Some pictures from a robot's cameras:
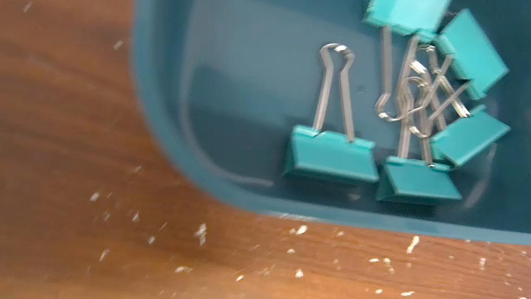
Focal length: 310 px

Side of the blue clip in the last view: right.
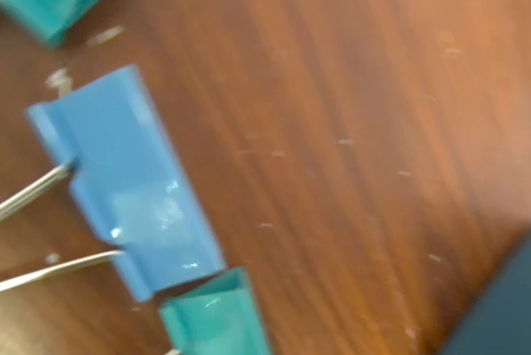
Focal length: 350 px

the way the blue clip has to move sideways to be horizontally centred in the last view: right.
